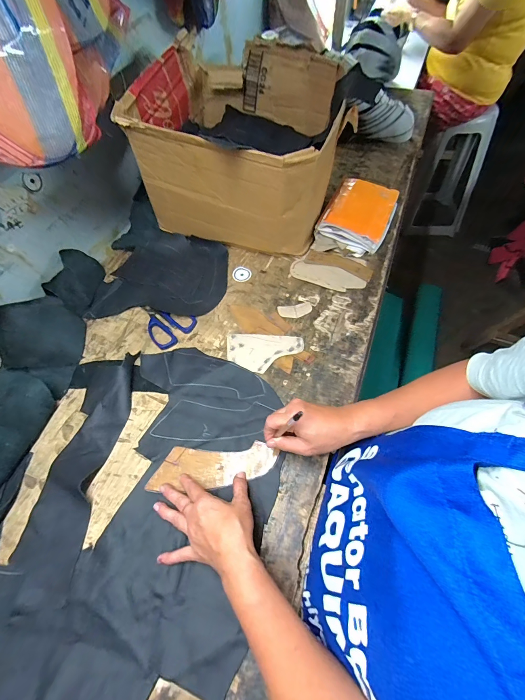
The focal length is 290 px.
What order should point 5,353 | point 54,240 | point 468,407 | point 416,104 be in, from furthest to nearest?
point 416,104
point 54,240
point 5,353
point 468,407

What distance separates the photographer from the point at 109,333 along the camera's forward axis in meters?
0.570

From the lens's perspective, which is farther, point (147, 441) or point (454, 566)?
point (147, 441)

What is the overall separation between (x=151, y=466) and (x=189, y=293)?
339mm

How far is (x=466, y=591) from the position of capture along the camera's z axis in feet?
0.540

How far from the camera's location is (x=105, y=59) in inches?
18.54

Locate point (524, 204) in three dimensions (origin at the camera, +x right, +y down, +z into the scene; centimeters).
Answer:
(112.7, -62.6, 125.8)

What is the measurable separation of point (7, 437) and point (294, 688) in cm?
46.7

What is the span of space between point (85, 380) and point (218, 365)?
0.780ft

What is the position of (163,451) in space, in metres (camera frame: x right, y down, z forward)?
(-0.149, 0.153, 0.442)

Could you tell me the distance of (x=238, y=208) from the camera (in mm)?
549

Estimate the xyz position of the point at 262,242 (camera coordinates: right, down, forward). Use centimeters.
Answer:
(0.0, -22.4, 60.7)

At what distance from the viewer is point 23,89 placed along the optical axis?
343 millimetres

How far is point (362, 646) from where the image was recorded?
218 mm

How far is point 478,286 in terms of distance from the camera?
4.914 ft

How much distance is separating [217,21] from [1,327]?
1.015m

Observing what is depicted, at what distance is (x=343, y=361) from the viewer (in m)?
0.504

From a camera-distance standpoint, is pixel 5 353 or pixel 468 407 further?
pixel 5 353

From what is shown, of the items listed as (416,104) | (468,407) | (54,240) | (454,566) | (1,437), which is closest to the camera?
(454,566)

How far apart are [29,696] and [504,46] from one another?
1987 millimetres

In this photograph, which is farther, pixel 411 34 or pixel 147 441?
pixel 411 34

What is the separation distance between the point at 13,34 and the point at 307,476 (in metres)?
0.642

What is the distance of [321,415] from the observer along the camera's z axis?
1.202 feet
